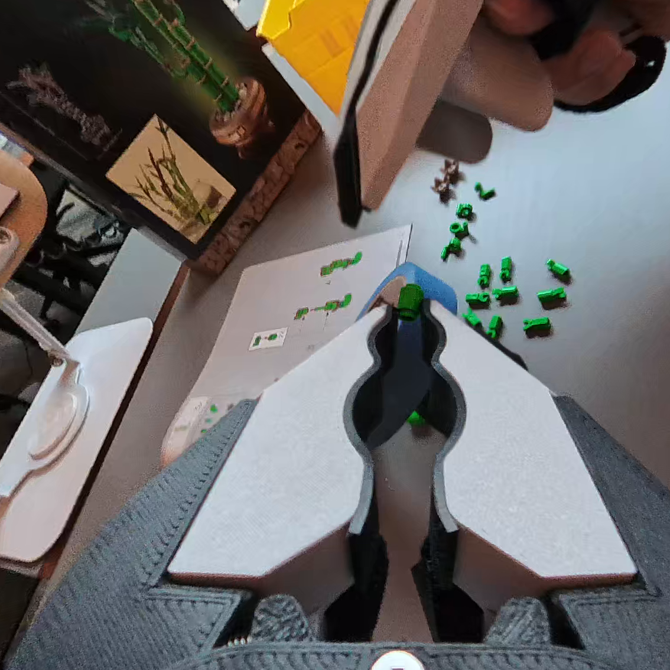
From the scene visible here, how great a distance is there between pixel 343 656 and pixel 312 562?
0.017m

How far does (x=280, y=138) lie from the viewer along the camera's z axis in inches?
18.87

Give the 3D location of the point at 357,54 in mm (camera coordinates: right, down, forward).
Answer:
(11, -103, 180)

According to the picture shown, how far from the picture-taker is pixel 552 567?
0.196 feet

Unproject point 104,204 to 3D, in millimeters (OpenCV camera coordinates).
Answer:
(-184, -107, 439)

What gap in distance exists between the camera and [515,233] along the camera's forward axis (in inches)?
11.17

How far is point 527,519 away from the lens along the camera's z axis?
6.6cm

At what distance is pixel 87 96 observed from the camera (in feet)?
1.266

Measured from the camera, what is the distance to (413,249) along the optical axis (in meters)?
0.334

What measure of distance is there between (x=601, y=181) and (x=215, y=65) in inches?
13.08

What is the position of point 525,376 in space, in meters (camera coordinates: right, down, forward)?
(0.041, 0.009, 0.096)

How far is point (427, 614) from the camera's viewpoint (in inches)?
8.03

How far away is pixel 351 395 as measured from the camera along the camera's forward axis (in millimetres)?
96

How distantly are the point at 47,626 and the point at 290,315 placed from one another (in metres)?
0.319

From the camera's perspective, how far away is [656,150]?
25.1cm
